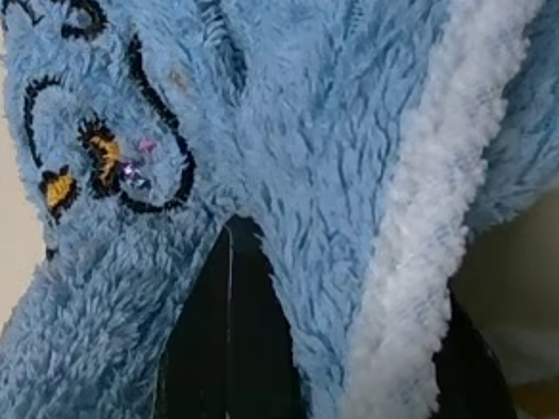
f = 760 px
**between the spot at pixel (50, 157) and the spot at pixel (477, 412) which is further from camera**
The spot at pixel (50, 157).

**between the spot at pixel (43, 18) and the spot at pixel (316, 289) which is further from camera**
The spot at pixel (43, 18).

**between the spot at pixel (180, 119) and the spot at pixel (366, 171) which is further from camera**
The spot at pixel (180, 119).

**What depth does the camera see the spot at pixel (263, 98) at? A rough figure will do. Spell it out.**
Ten centimetres.

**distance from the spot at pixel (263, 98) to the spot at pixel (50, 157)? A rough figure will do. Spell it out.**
Five centimetres.

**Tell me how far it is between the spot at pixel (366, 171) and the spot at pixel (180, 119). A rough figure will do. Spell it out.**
Four centimetres.

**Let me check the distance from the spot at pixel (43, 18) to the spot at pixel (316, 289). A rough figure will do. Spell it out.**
Seven centimetres.

